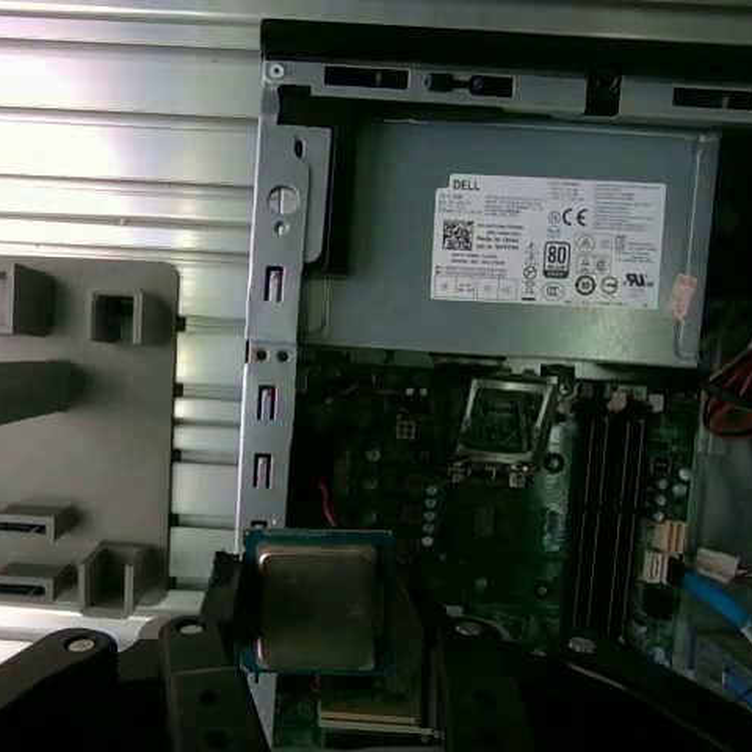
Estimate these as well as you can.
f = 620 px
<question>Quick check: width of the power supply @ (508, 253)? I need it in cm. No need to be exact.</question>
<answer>8 cm.</answer>
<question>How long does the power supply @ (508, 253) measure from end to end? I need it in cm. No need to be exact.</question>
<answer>12 cm.</answer>
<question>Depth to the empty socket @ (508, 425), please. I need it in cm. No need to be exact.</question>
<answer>35 cm.</answer>
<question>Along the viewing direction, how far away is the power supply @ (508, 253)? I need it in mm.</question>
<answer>210 mm.</answer>
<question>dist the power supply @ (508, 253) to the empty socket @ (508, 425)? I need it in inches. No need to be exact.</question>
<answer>7 in.</answer>
